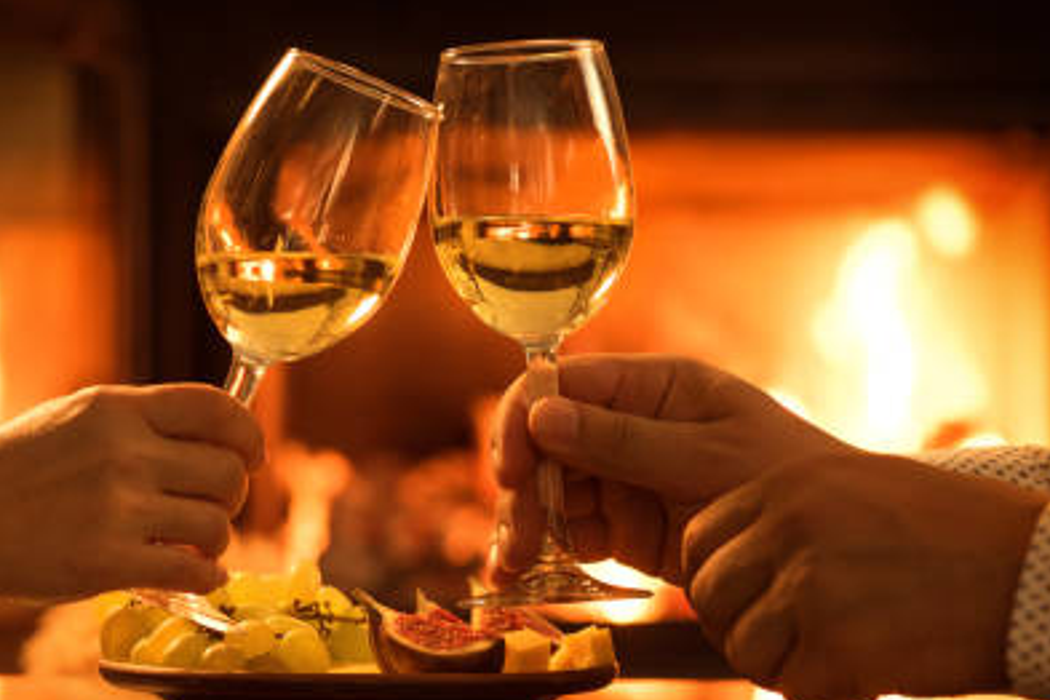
The true width of the second wine glass at column 533, row 228 is 7 cm.
Width-wise, the wine glass at column 305, row 220 comes in at 8 cm.
The real-world distance between the wine glass at column 305, row 220 and the second wine glass at column 533, row 228 is approximately 9 cm.
The longest measurement of the second wine glass at column 533, row 228 is around 22 cm.
Based on the photo, the length of the wine glass at column 305, row 220 is estimated at 21 cm.
